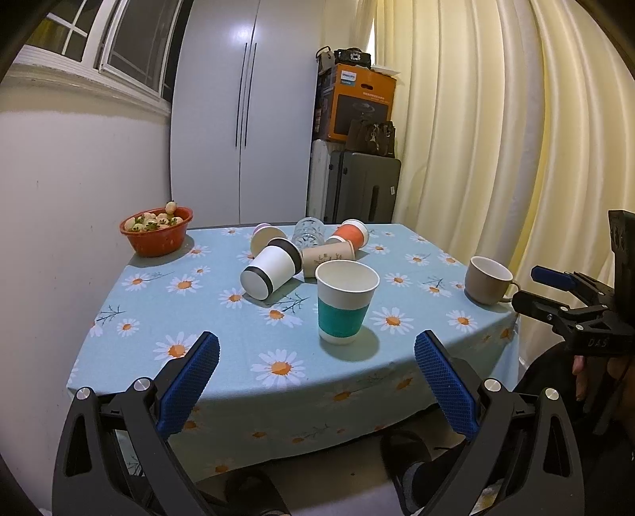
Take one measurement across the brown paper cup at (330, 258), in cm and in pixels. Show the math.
True span ≈ 8.9 cm
Edges: (303, 263), (354, 254)
Span in the image = √((354 - 303)² + (263 - 254)²) = 52 px
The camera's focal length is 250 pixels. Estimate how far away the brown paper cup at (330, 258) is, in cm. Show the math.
Distance = focal length · true span / span in the image = 250 · 8.9 / 52 = 42.8 cm
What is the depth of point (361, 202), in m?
1.406
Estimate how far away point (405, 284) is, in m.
0.452
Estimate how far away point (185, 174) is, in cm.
143.4
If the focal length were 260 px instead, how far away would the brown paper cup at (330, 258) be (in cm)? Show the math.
Distance = focal length · true span / span in the image = 260 · 8.9 / 52 = 44.5 cm
